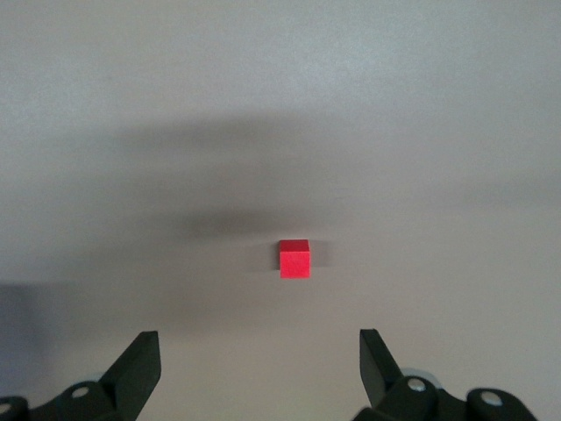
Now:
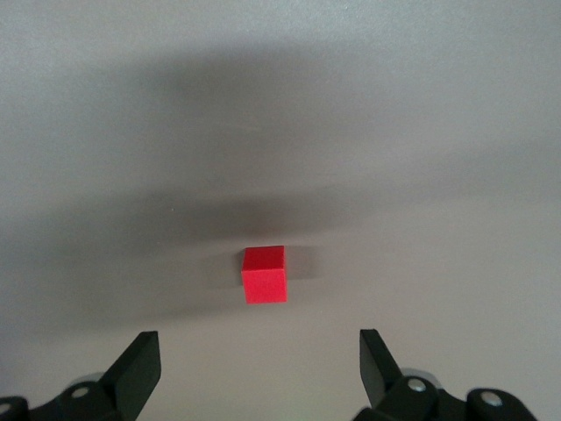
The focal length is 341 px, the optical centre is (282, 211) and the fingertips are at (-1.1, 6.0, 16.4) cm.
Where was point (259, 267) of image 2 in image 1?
[291, 249]
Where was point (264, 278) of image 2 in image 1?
[295, 258]
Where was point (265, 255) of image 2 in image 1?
[294, 243]
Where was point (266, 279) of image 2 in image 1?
[296, 259]
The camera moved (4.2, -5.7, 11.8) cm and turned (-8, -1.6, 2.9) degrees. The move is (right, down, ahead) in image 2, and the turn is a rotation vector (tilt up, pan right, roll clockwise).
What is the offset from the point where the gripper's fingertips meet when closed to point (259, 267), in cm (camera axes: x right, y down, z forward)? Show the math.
In image 1: (291, 249)
Lens distortion: small
With the camera's turn undone = (291, 249) rotated by (8, 1.6, -2.9) degrees = (301, 201)
Shift in y = 201 − 267 = -66 px
Pixels from centre = 201 − 211 = -10 px
Depth = (focal length × move down − pixels from centre × move ahead) / shift = (341 × (-5.7) − (-10) × 11.8) / (-66) = (-1943.7 − (-118)) / (-66) = -1825.7 / (-66) = 27.7 cm
Right of the camera = (x − centre x) × depth / focal length = (259 − 282) × 27.7 / 341 = -1.9 cm
Down from the camera = (y − centre y) × depth / focal length = (267 − 211) × 27.7 / 341 = 4.5 cm
From the fingertips = (right, down, depth) − fingertips = (-1.9, 4.5, 27.7) − (-1.1, 6.0, 16.4) = (-0.8, -1.5, 11.3) cm
Between the fingers? no
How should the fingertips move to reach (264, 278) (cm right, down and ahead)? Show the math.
In image 1: (295, 258)
Lens distortion: small
With the camera's turn undone = (295, 258) rotated by (8, 1.6, -2.9) degrees = (306, 209)
Shift in y = 209 − 278 = -69 px
Pixels from centre = 209 − 211 = -2 px
Depth = (focal length × move down − pixels from centre × move ahead) / shift = (341 × (-5.7) − (-2) × 11.8) / (-69) = (-1943.7 − (-23.6)) / (-69) = -1920.1 / (-69) = 27.8 cm
Right of the camera = (x − centre x) × depth / focal length = (264 − 282) × 27.8 / 341 = -1.5 cm
Down from the camera = (y − centre y) × depth / focal length = (278 − 211) × 27.8 / 341 = 5.5 cm
From the fingertips = (right, down, depth) − fingertips = (-1.5, 5.5, 27.8) − (-1.1, 6.0, 16.4) = (-0.4, -0.5, 11.4) cm
Between the fingers? no
